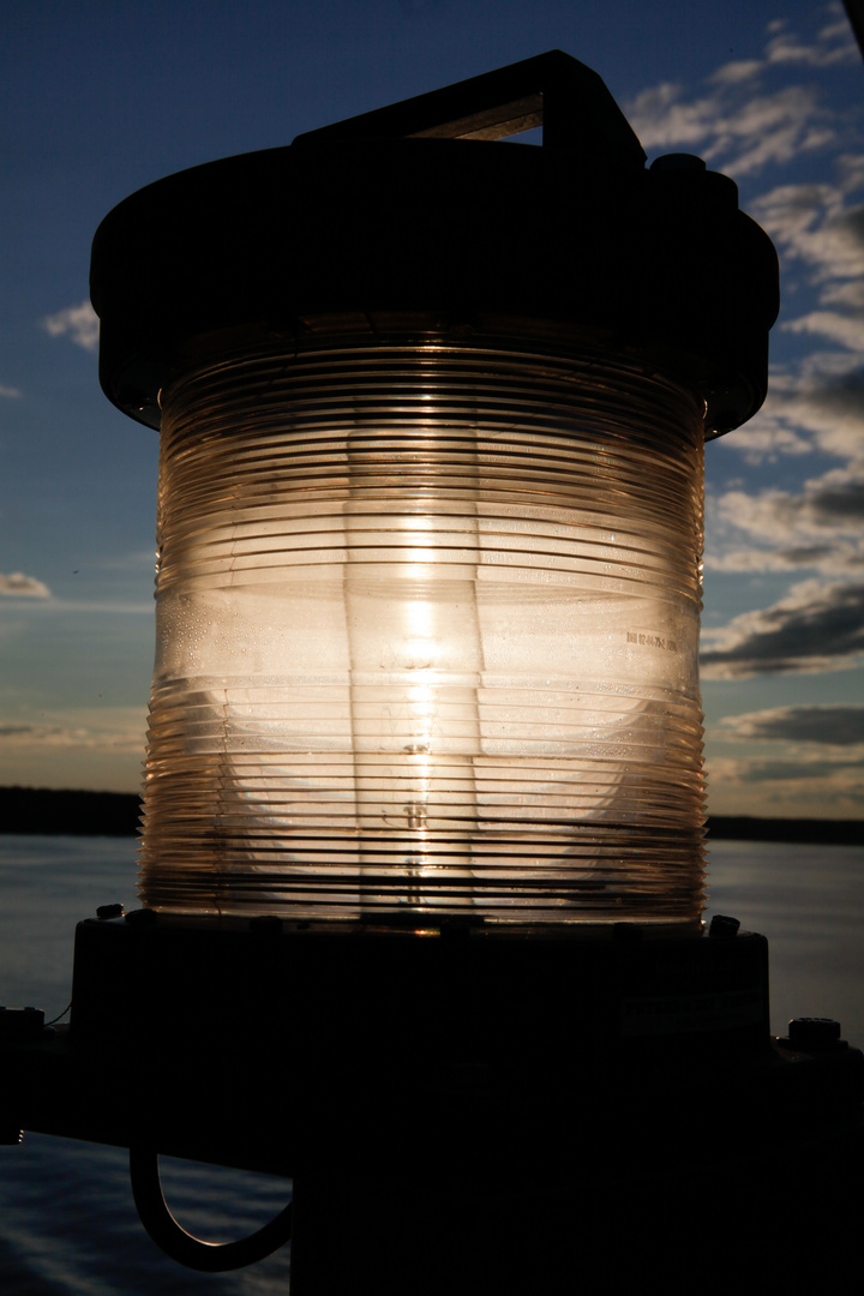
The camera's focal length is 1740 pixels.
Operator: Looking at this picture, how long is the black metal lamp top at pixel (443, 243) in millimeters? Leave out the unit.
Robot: 194
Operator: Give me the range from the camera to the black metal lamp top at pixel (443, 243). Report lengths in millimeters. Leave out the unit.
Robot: 489
